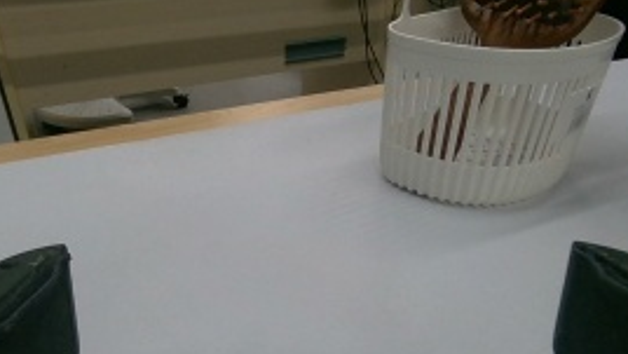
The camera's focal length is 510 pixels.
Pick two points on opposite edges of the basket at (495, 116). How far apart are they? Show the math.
True span ≈ 13.1 cm
Opposite edges: (387, 59), (582, 131)
Span in pixels = √((582 − 387)² + (131 − 59)²) = 208 px
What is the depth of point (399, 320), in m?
0.243
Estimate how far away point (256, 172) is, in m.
0.375
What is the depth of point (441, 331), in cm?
23.6
